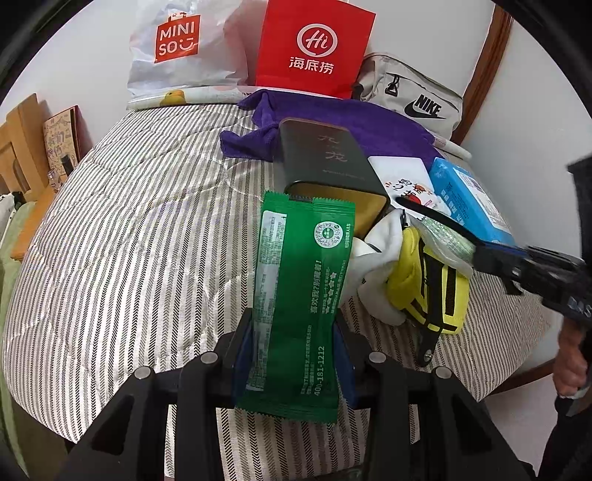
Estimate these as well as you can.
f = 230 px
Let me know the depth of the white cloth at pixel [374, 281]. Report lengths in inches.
5.5 in.
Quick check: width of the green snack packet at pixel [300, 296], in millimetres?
40 mm.
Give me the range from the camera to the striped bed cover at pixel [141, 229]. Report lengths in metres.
0.167 m.
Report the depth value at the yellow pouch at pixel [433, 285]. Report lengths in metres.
0.162 m.
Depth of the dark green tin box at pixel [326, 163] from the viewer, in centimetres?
15.5 cm.
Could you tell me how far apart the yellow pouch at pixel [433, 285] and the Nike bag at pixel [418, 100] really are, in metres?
0.513 m.
